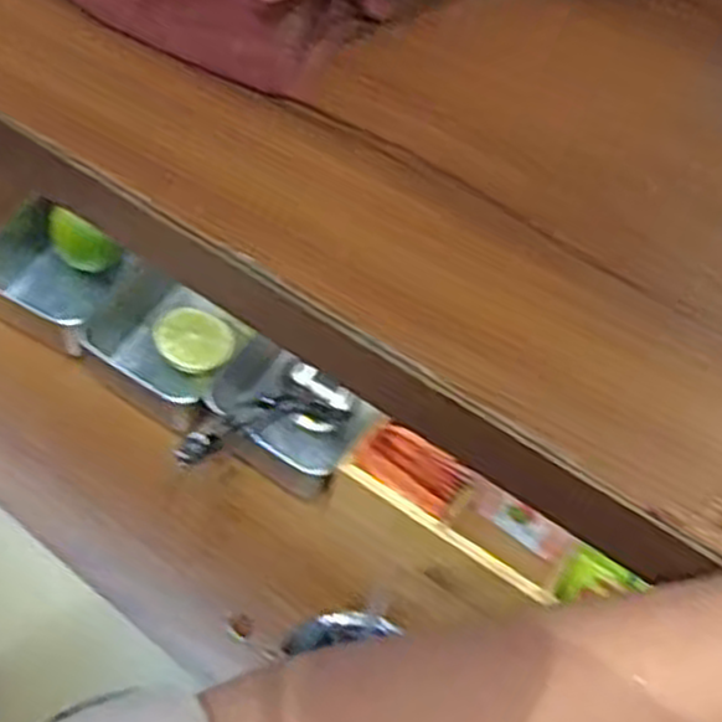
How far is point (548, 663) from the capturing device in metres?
0.29

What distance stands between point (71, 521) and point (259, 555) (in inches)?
5.46

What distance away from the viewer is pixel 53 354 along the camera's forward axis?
2.380ft

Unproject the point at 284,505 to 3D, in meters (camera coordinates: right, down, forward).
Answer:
(-0.053, 0.099, 0.677)

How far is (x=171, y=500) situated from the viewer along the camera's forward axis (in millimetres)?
693

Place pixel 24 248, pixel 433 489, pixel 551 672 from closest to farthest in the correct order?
pixel 551 672 → pixel 433 489 → pixel 24 248

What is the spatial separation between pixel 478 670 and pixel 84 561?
0.45 metres

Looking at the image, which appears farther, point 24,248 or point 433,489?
point 24,248

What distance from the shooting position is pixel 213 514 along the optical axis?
68.8 centimetres

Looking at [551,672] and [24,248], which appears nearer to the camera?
[551,672]

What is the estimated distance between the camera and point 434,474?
638 millimetres

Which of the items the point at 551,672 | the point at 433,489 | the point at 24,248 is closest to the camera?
the point at 551,672

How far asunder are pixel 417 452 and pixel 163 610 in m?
0.20

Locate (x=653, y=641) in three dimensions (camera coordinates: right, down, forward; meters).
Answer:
(0.081, 0.079, 0.288)

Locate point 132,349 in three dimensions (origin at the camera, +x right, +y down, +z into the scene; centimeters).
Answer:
(-17.6, -0.9, 74.5)

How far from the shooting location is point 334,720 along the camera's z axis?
28.6 cm

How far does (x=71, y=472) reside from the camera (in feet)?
2.29

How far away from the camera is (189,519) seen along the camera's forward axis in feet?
2.26

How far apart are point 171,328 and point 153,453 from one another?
0.09m

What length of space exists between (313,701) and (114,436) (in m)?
0.46

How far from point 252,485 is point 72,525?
0.431ft

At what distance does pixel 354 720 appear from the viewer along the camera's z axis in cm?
28.8
